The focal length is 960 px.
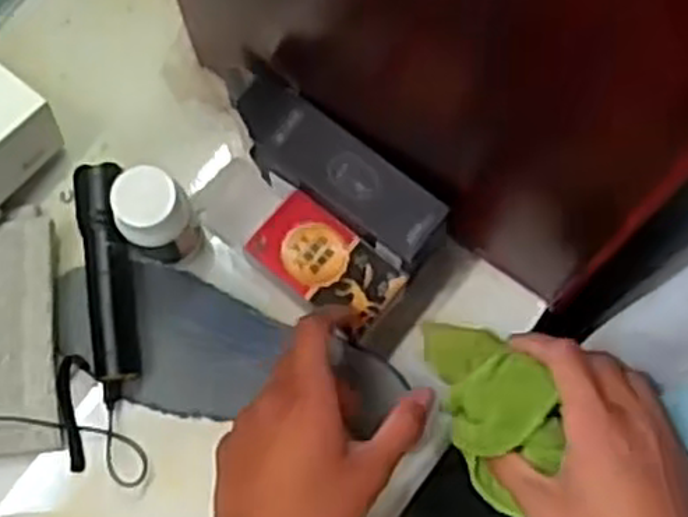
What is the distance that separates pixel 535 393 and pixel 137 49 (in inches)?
14.84

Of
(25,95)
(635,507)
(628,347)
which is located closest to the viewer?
(635,507)

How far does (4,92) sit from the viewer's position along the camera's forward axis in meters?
0.60

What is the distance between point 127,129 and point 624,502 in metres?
0.41

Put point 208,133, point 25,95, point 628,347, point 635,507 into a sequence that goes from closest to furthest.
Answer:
point 635,507 → point 628,347 → point 25,95 → point 208,133

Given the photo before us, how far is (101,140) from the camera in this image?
673 mm

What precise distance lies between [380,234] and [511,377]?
0.12m

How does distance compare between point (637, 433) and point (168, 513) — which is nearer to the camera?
point (637, 433)

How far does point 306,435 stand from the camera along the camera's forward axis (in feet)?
1.65

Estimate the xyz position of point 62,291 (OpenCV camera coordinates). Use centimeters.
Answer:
(-19.0, 2.2, 64.2)

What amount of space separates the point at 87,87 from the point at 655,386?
17.05 inches

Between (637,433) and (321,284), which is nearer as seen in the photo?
(637,433)

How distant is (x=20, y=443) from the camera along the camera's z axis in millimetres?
599

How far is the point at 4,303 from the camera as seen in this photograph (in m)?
0.63

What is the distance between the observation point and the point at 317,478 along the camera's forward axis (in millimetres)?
495

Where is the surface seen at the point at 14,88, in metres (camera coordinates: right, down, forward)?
(-0.209, -0.108, 0.606)

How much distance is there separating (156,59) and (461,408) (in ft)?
1.11

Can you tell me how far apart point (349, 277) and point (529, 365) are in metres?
0.12

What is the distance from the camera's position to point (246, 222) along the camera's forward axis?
63.3 cm

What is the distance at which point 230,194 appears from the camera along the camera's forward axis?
0.64 m

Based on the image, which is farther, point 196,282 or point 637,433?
point 196,282

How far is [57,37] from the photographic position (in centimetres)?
69.1

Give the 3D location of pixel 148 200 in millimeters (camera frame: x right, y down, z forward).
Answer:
(-117, -35, 571)
